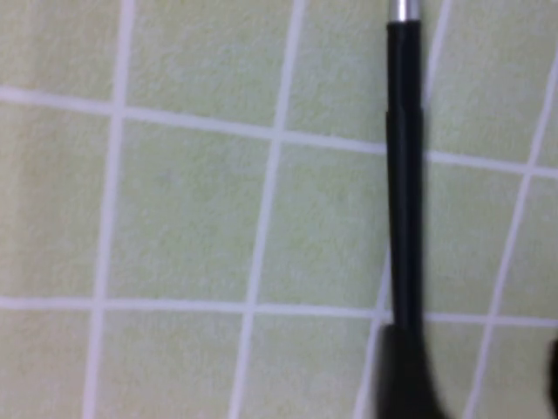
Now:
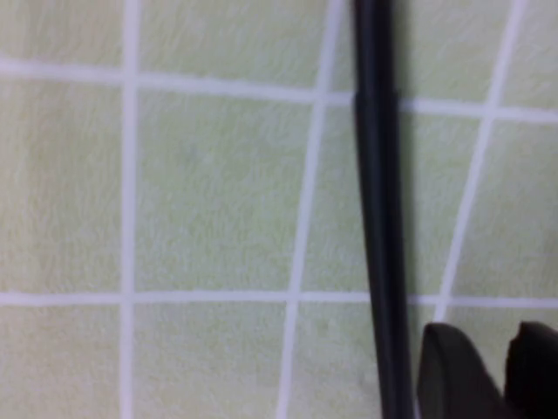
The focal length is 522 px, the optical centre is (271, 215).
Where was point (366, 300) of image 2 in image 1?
[312, 313]
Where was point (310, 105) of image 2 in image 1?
[269, 140]
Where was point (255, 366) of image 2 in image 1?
[211, 372]
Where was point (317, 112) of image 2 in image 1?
[274, 147]
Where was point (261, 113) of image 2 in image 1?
[227, 145]
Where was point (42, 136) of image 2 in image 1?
[37, 155]
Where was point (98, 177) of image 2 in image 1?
[83, 193]
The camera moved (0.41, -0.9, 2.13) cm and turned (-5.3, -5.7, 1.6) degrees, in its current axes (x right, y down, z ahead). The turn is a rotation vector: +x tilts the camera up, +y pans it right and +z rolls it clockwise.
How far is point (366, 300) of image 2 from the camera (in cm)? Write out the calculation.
In image 1: (312, 313)
Lens distortion: small
With the camera's turn undone = (312, 313) rotated by (5.3, 5.7, -1.6) degrees = (366, 263)
Parallax in y = 263 - 300 = -37 px
Pixels from centre = 263 - 215 = 48 px
Depth = (focal length × move down - pixels from centre × move ahead) / parallax = (522 × (-0.9) - 48 × 2.13) / (-37) = (-469.8 - 102.24) / (-37) = -572.04 / (-37) = 15.5 cm
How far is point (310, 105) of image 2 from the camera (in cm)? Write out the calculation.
In image 1: (269, 140)
Lens distortion: small
With the camera's turn undone = (269, 140) rotated by (5.3, 5.7, -1.6) degrees = (319, 89)
Parallax in y = 89 - 105 = -16 px
Pixels from centre = 89 - 215 = -126 px
Depth = (focal length × move down - pixels from centre × move ahead) / parallax = (522 × (-0.9) - (-126) × 2.13) / (-16) = (-469.8 - (-268.38)) / (-16) = -201.42 / (-16) = 12.6 cm
